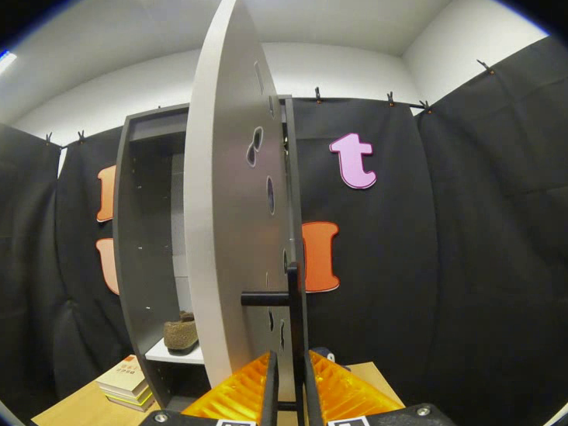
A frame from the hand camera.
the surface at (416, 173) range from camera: 86.1 centimeters
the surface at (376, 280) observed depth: 81.6 centimeters
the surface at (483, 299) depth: 60.5 centimeters
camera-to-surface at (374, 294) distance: 81.0 centimeters
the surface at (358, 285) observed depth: 81.9 centimeters
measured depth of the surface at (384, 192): 85.9 centimeters
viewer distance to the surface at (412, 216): 83.8 centimeters
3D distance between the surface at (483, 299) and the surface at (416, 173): 57.7 centimeters
